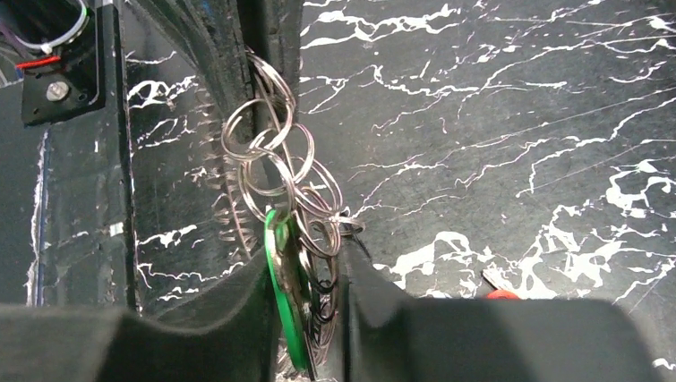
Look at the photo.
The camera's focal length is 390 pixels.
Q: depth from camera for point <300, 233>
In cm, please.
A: 12.8 centimeters.
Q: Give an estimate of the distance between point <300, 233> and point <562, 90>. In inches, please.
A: 9.6 inches.
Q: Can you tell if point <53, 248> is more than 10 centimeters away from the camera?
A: Yes.
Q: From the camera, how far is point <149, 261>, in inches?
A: 10.3 inches.
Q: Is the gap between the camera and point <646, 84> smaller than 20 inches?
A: Yes.
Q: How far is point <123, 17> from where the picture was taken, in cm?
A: 36.4 centimeters.
